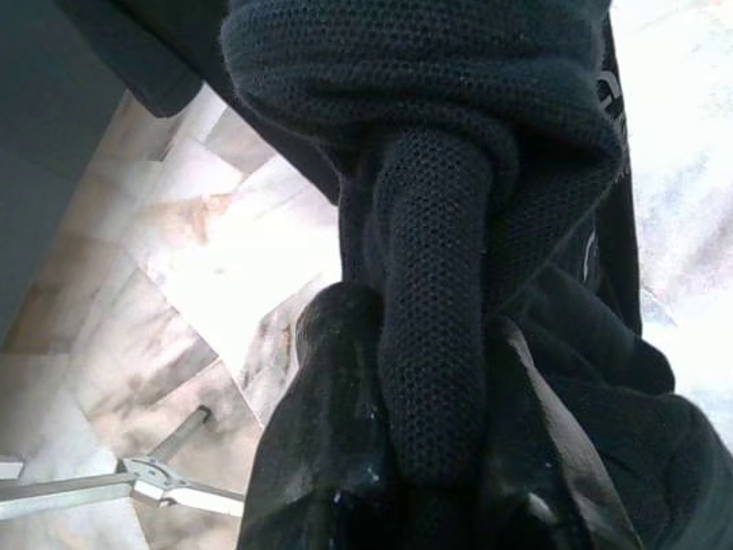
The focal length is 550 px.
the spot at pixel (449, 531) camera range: 5.9 cm
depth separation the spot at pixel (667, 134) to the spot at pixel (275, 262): 25.1 cm
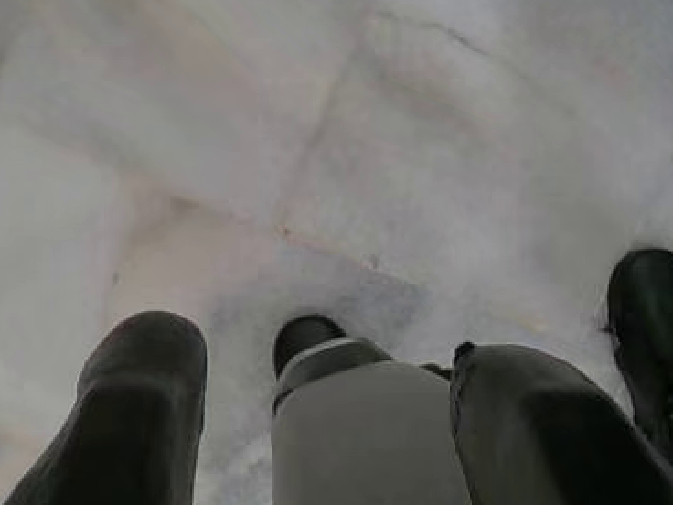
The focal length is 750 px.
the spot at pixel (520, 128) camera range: 64.1 cm
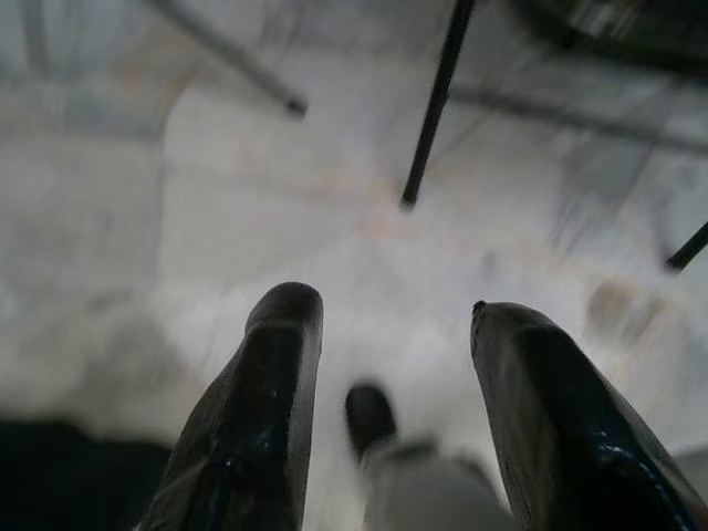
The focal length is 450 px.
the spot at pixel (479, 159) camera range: 74.7 cm
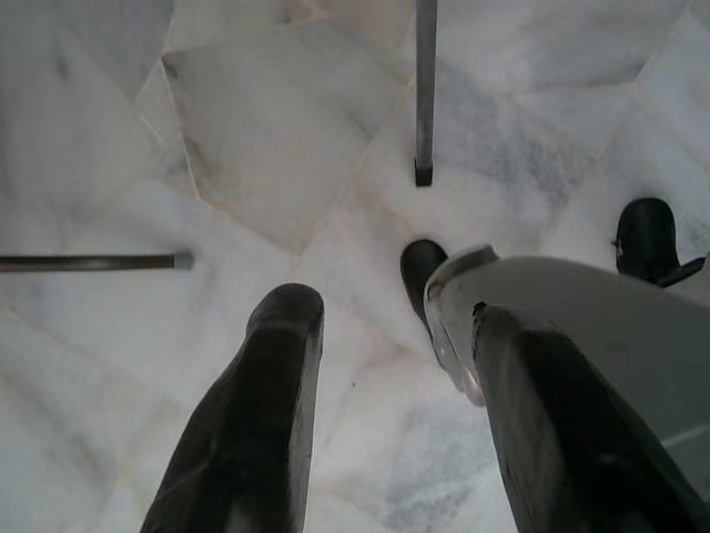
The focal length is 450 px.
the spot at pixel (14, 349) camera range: 68.8 cm
